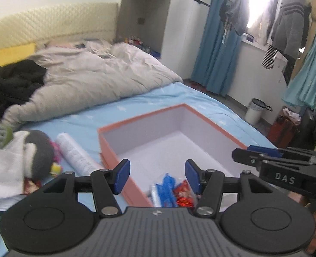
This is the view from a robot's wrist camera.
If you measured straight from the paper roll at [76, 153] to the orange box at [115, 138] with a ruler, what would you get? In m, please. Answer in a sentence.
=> The segment joining the paper roll at [76, 153] and the orange box at [115, 138] has a length of 0.114 m.
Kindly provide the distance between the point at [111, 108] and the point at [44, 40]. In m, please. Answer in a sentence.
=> The estimated distance from the point at [44, 40] to the point at [111, 108] is 1.411 m.
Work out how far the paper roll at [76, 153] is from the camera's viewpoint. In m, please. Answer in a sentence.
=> The image puts the paper roll at [76, 153] at a depth of 0.380 m.
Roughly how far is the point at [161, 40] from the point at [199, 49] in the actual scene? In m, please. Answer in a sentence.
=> The segment joining the point at [161, 40] and the point at [199, 49] has a length of 0.726 m.
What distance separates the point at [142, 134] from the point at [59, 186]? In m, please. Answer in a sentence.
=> From the point at [142, 134] to the point at [59, 186] it is 0.411 m.
